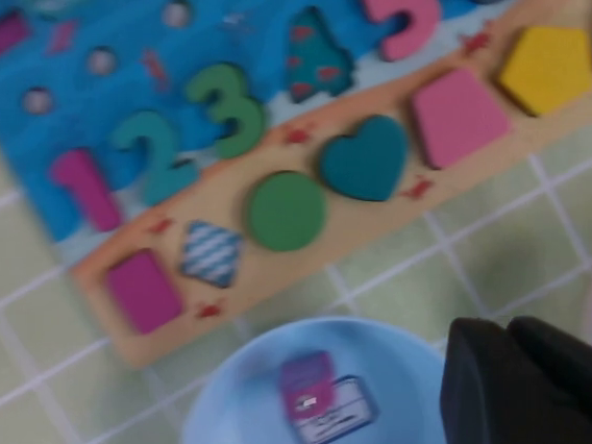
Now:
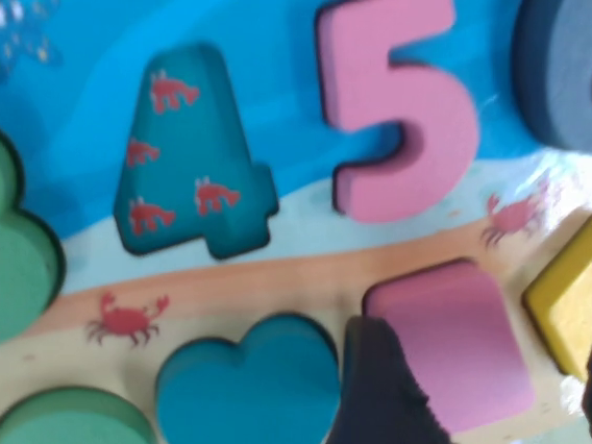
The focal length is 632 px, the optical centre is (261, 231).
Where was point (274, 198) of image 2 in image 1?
[353, 64]
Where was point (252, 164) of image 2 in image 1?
[337, 50]
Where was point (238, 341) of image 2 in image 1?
[352, 134]
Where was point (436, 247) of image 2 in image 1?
[438, 67]
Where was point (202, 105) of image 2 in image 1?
[312, 31]
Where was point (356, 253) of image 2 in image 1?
[399, 79]
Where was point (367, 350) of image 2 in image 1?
on the gripper
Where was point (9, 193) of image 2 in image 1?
[242, 85]
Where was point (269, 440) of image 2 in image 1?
[375, 175]
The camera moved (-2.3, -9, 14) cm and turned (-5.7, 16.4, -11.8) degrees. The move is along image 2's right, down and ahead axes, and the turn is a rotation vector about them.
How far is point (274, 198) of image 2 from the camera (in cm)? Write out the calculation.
Match in image 1: (353, 64)
Lens distortion: small
Corrected for the turn = (353, 64) rotated by (5.7, -16.4, 11.8) degrees = (212, 1)
Disparity in y = 1 - 198 = -197 px
Pixels from centre = 1 - 231 = -230 px
Depth = (focal length * move down - pixels from centre * move ahead) / disparity = (632 * (-9) - (-230) * 14) / (-197) = (-5688 - (-3220)) / (-197) = -2468 / (-197) = 12.5 cm
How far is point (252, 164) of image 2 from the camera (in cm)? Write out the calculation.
Match in image 1: (337, 50)
Lens distortion: small
Corrected for the turn = (337, 50) rotated by (5.7, -16.4, 11.8) degrees = (199, -18)
Disparity in y = -18 - 164 = -182 px
Pixels from centre = -18 - 231 = -249 px
Depth = (focal length * move down - pixels from centre * move ahead) / disparity = (632 * (-9) - (-249) * 14) / (-182) = (-5688 - (-3486)) / (-182) = -2202 / (-182) = 12.1 cm
